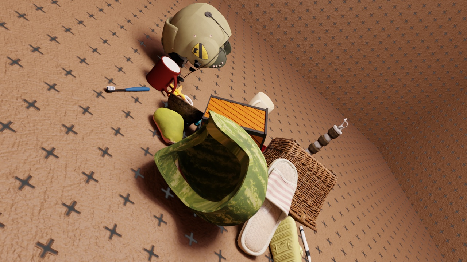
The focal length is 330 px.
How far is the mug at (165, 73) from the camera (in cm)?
104.3
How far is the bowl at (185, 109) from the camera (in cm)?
99.7
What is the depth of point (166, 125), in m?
0.884
